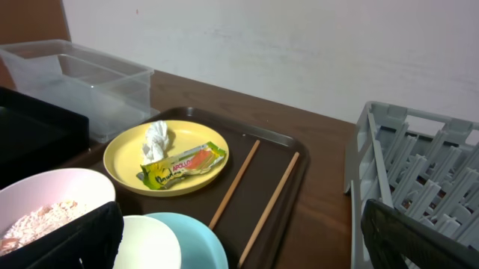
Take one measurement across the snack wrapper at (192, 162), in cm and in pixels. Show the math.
Actual span: about 12.7 cm
Endpoints: (143, 180), (225, 152)
Span in the image = sqrt((225 - 143)^2 + (180 - 152)^2) = 87 px
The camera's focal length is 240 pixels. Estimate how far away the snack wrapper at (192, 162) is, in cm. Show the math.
Depth = focal length * actual span / span in the image = 240 * 12.7 / 87 = 35.0 cm
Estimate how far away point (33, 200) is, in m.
0.263
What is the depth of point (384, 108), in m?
0.417
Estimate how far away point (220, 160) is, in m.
0.373
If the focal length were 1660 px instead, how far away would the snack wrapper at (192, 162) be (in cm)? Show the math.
Depth = focal length * actual span / span in the image = 1660 * 12.7 / 87 = 242.3 cm
